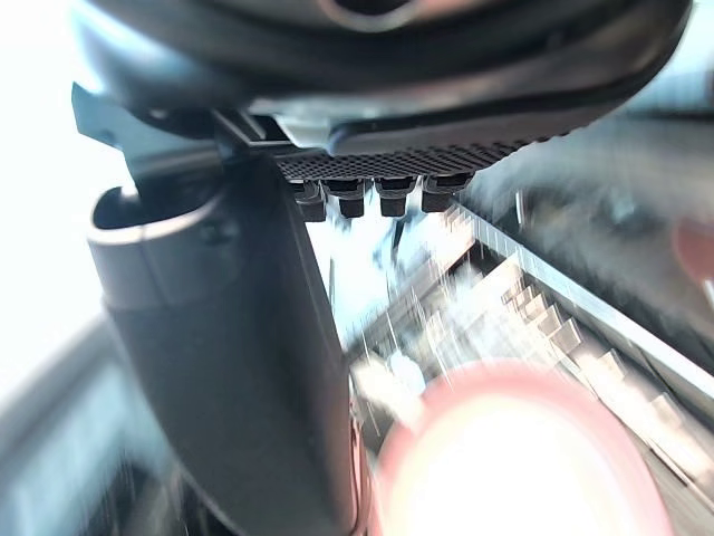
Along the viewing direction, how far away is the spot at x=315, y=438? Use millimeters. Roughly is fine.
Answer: 67 mm
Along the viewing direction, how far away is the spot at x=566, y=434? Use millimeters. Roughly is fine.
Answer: 256 mm
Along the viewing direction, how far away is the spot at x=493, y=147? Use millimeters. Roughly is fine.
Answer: 62 mm
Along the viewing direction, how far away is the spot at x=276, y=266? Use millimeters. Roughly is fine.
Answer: 55 mm
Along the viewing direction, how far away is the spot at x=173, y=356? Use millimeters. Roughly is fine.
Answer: 51 mm
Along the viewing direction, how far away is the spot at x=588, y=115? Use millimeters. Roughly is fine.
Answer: 49 mm
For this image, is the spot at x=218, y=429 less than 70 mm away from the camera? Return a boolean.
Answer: true
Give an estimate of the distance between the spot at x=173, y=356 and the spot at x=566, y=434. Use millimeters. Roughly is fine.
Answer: 296 mm
